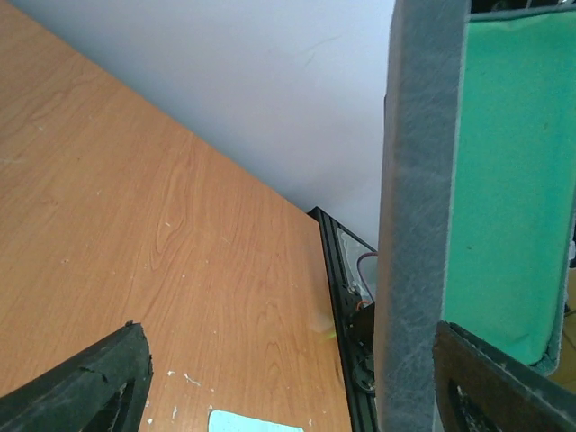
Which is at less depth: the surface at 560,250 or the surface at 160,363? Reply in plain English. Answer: That would be the surface at 560,250.
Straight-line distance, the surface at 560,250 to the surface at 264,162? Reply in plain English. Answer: Best guess: 61.3 cm.
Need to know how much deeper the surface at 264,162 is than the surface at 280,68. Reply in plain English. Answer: The surface at 264,162 sits 11.4 cm further back.
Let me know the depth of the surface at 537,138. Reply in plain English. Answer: The camera is 16.0 cm from the surface at 537,138.
